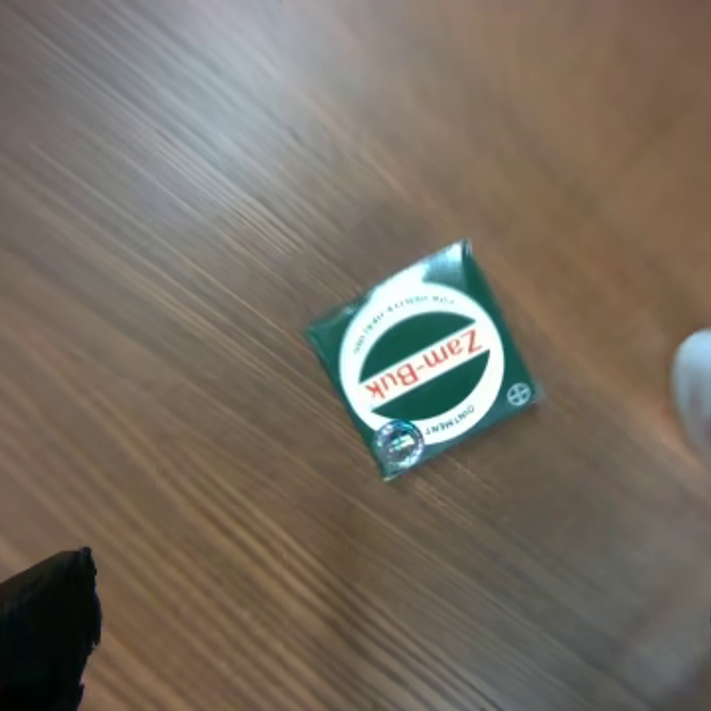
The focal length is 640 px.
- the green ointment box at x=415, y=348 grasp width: 62 millimeters
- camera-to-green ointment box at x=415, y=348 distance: 222 millimeters
